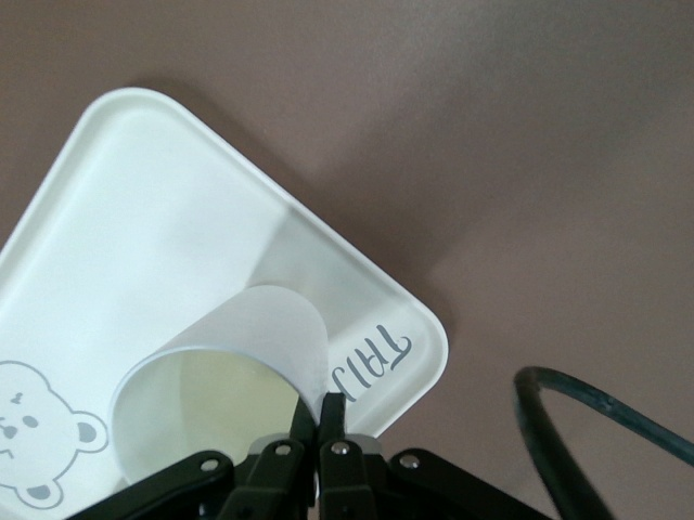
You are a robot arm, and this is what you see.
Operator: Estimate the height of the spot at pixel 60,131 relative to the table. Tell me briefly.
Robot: Its height is 0.0 cm.
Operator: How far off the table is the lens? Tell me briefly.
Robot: It's 21.3 cm up.
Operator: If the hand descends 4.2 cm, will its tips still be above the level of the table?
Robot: yep
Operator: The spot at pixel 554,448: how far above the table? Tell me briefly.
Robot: Its height is 13.7 cm.
